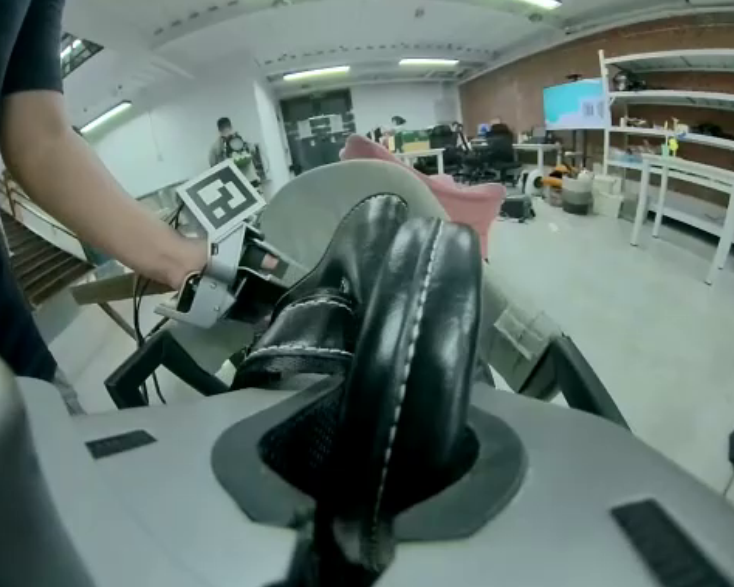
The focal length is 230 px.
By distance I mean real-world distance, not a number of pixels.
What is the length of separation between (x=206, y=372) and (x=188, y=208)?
10.78 inches

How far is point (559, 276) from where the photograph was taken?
4.271 ft

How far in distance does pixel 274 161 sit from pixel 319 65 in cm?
209.1

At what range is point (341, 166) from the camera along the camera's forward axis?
349mm

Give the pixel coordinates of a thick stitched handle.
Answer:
(409,291)

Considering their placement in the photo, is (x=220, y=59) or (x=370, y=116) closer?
(x=220, y=59)

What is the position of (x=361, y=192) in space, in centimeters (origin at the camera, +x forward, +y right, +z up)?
(34.9, -0.9, 16.0)

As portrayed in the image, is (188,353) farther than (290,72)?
No

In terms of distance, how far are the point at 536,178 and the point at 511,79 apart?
2.756m

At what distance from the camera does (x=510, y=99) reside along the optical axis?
10.862 ft

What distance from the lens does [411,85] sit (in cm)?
443.3

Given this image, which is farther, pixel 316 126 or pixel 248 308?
pixel 316 126

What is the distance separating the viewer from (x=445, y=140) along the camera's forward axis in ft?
10.835

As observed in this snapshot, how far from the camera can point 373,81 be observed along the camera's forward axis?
14.084ft

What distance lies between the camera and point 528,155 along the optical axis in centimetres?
335.9

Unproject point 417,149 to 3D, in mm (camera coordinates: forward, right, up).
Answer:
(2714, 679, 1909)

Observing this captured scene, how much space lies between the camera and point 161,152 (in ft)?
9.185

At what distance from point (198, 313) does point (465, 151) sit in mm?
4621
